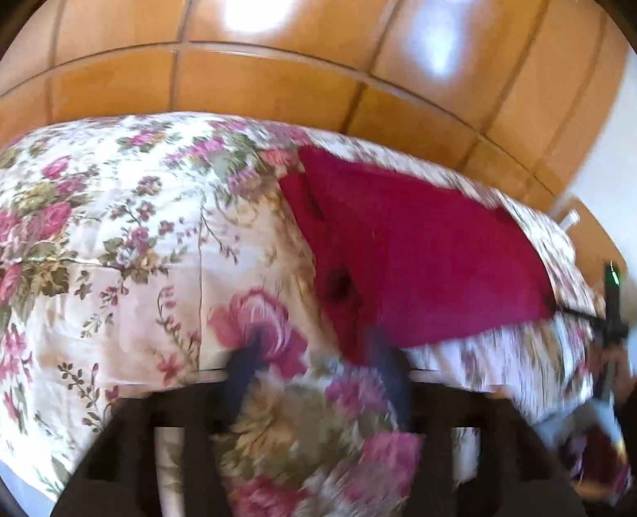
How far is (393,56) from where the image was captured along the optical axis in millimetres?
404

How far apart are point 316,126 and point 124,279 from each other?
0.512 metres

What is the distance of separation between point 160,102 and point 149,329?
20.70 inches

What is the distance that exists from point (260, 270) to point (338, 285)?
0.062 metres

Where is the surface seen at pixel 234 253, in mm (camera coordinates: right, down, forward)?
(-69, -4, 199)

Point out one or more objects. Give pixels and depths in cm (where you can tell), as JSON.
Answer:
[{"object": "flowered bedspread", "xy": [113, 246], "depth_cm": 16.1}, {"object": "dark red folded garment", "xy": [422, 255]}]

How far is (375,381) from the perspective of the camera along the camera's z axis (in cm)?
15.8

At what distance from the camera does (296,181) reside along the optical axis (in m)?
0.271

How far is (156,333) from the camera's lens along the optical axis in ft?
0.428

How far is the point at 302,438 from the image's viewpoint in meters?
0.117

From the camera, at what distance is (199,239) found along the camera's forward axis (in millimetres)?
198

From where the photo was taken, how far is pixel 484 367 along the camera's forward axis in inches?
7.38

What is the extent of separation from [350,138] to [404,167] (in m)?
0.120

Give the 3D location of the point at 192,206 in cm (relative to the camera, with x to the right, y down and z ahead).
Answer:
(-12.3, -5.2, 22.3)

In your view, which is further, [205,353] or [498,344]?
[498,344]

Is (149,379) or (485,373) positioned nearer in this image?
(149,379)

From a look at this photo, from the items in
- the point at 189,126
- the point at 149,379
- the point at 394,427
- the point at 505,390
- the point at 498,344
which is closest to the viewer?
the point at 149,379

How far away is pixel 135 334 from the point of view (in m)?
0.124
